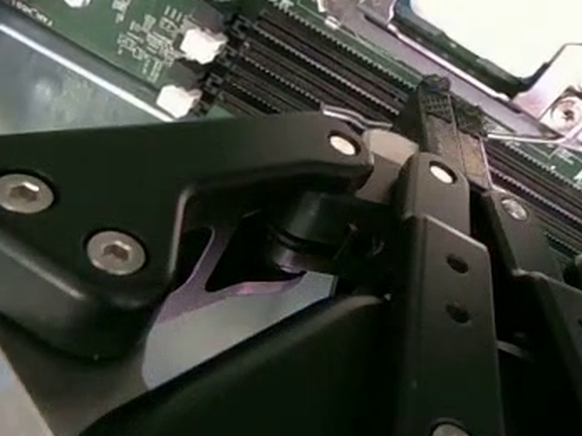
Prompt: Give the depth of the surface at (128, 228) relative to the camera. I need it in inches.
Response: Its depth is about 3.1 inches.

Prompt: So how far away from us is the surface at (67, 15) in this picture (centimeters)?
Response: 20.4 centimeters or so.

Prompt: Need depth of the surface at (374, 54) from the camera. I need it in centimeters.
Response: It's 18.2 centimeters away.

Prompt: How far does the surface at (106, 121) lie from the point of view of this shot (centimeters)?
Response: The depth is 20.0 centimeters.

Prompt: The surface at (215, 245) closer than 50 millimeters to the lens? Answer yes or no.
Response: No

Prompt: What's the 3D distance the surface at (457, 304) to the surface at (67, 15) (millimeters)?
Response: About 165 millimeters, straight-line.

